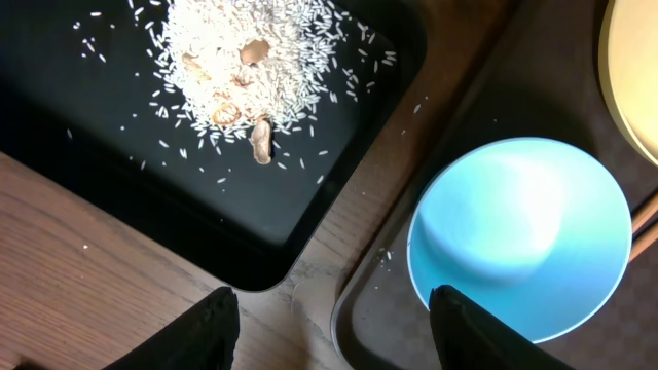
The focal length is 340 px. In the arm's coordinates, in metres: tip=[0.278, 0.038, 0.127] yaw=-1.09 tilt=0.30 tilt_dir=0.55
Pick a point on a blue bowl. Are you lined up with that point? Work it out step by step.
Blue bowl: pixel (519, 232)
Where the gripper would land: (334, 205)
Gap right in the picture ≈ 0.125 m
Gap up in the picture ≈ -0.017 m
Picture right, in the arm's axes = (cos(yaw), sin(yaw)) = (cos(-1.09), sin(-1.09)) = (0.462, -0.887)
Picture up, in the arm's axes = (-sin(yaw), cos(yaw)) = (0.887, 0.462)
Move = gap right · picture right + gap up · picture up = 0.125 · (0.462, -0.887) + (-0.017) · (0.887, 0.462) = (0.043, -0.119) m
Target = tip + move = (0.278, 0.038) + (0.043, -0.119) = (0.321, -0.081) m
Length of the move = √(0.043² + (-0.119)²) = 0.127 m
Lined up (within 0.02 m)? 0.127 ≥ 0.02, so no
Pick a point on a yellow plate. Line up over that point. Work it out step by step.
Yellow plate: pixel (629, 32)
Where the gripper would land: (334, 205)
Gap right in the picture ≈ 0.171 m
Gap up in the picture ≈ 0.109 m
Picture right, in the arm's axes = (cos(yaw), sin(yaw)) = (cos(-1.09), sin(-1.09)) = (0.462, -0.887)
Picture up, in the arm's axes = (-sin(yaw), cos(yaw)) = (0.887, 0.462)
Move = gap right · picture right + gap up · picture up = 0.171 · (0.462, -0.887) + 0.109 · (0.887, 0.462) = (0.176, -0.101) m
Target = tip + move = (0.278, 0.038) + (0.176, -0.101) = (0.454, -0.063) m
Length of the move = √(0.176² + (-0.101)²) = 0.203 m
Lined up already (within 0.02 m)? 0.203 ≥ 0.02, so no
